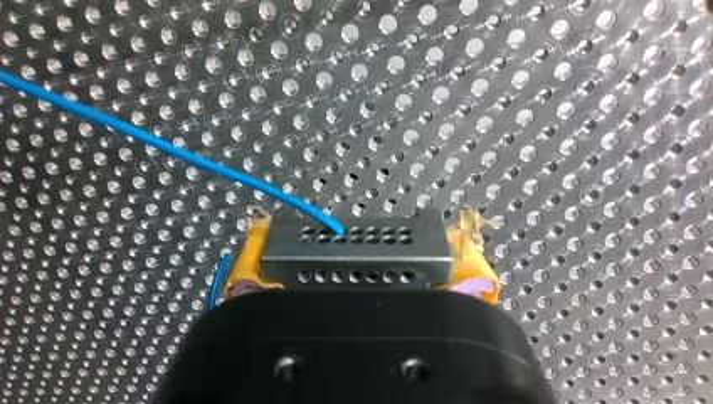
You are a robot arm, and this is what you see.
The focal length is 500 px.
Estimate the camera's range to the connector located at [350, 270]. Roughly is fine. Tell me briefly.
I'd say 117 millimeters.

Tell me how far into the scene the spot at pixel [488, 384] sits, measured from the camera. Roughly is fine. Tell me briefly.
I'd estimate 72 millimeters.

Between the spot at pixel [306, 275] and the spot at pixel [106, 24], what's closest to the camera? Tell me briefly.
Should be the spot at pixel [306, 275].

